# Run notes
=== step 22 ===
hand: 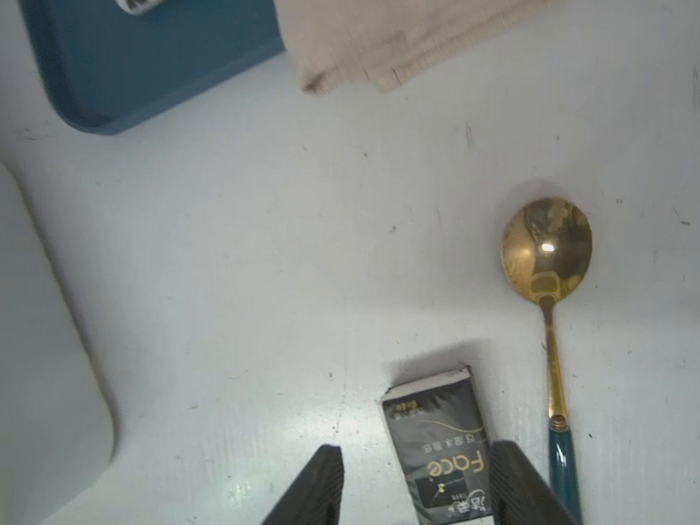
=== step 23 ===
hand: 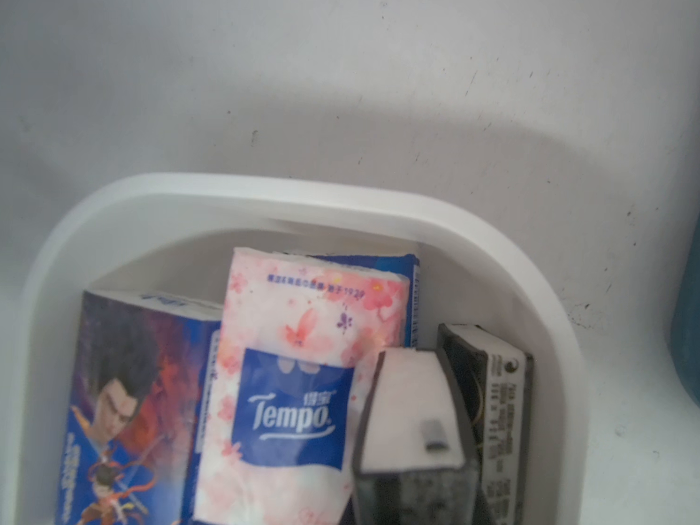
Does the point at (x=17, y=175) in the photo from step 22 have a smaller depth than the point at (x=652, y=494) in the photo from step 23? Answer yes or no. No
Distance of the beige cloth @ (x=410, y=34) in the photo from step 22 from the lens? 5.1 inches
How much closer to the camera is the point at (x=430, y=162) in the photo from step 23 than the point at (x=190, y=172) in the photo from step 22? 2.5 inches
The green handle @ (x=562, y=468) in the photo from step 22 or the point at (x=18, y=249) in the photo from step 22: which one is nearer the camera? The green handle @ (x=562, y=468) in the photo from step 22
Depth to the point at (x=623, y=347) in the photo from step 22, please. 5.1 inches
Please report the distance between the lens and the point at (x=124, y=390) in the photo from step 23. 4.5 inches
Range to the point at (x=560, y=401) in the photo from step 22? 5.4 inches
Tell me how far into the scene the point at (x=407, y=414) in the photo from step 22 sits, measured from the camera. 5.6 inches
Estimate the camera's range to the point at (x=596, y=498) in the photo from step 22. 5.4 inches
